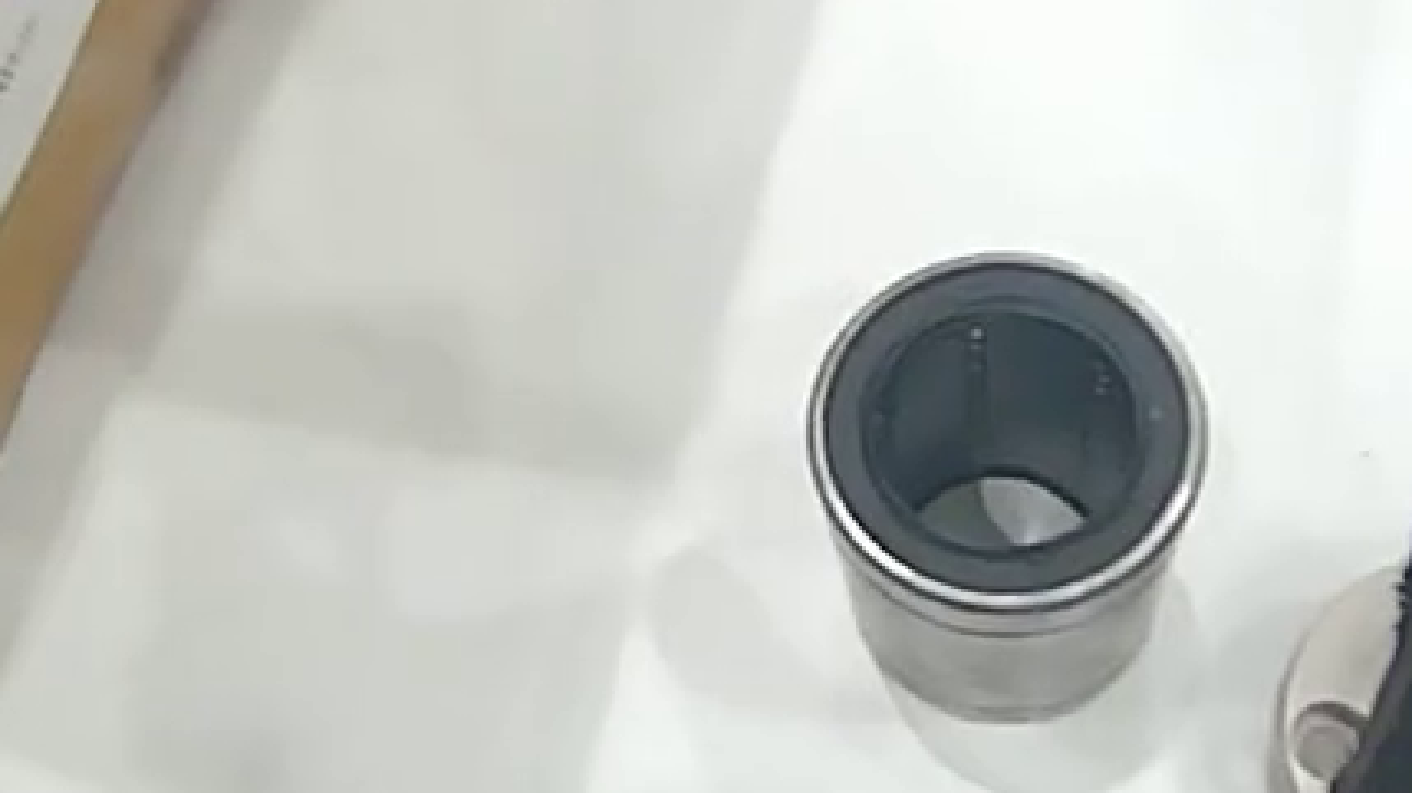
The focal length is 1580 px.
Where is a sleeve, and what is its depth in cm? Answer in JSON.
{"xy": [1012, 603], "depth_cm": 19.7}
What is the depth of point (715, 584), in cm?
28.0
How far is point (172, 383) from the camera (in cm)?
32.1
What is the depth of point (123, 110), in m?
0.33
